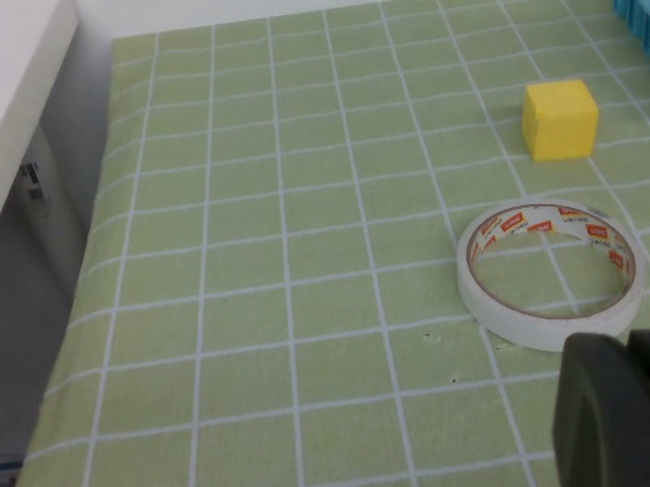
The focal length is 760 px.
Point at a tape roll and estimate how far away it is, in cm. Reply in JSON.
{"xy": [530, 329], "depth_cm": 39.9}
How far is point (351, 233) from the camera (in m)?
0.491
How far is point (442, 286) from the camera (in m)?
0.448
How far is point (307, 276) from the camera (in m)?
0.466
